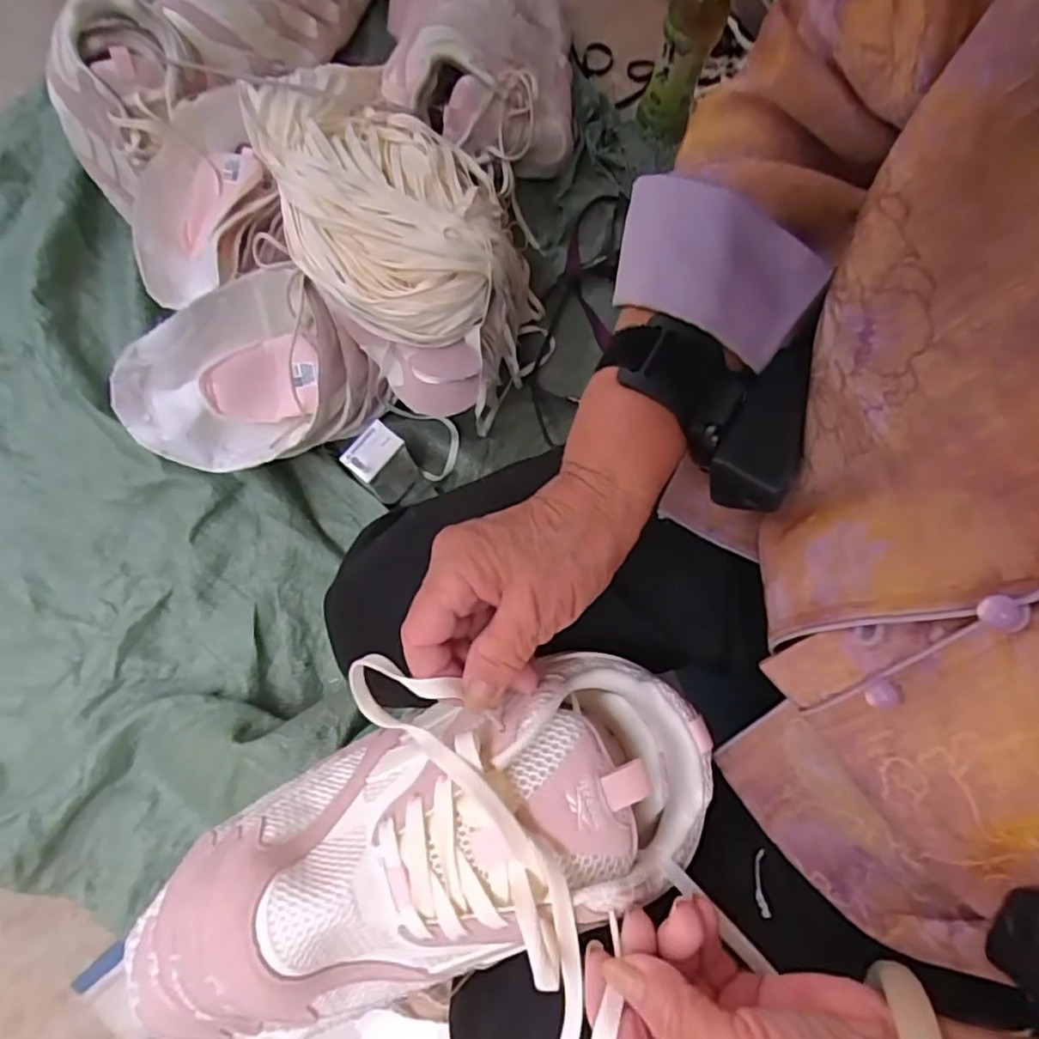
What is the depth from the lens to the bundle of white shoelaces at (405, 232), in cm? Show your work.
Edge pixels: (243, 90), (534, 315)
Actual size across the line of sight ≈ 35.3 cm
Size in pixels = sqrt((534 - 243)^2 + (315 - 90)^2) = 368 px
Focal length ≈ 650 px
Depth = focal length * actual size / size in pixels = 650 * 35.3 / 368 = 62.4 cm
